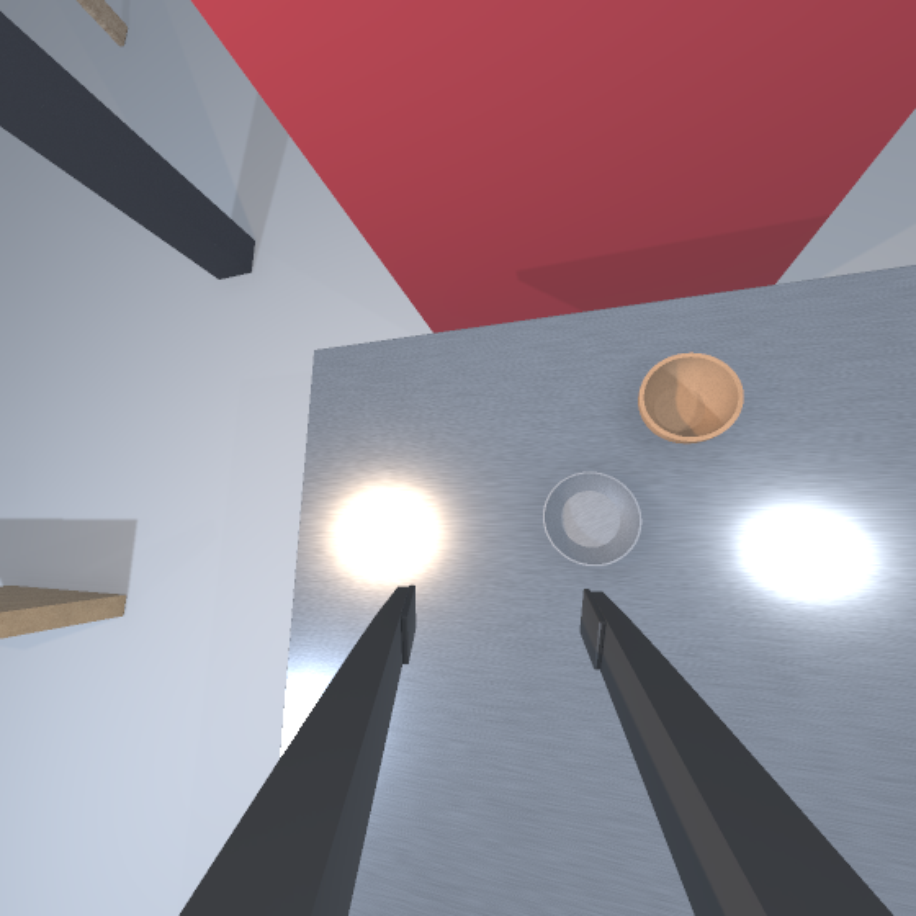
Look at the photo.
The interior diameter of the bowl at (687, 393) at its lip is 0.075 meters.
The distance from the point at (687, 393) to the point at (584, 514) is 0.157 meters.
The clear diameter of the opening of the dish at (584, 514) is 0.087 meters.
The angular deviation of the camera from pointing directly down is 20 degrees.
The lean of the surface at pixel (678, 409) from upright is 90 degrees.
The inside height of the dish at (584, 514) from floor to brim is 0.022 meters.
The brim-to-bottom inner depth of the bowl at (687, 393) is 0.038 meters.
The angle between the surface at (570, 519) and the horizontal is 2 degrees.
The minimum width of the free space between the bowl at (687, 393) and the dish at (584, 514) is 0.054 meters.
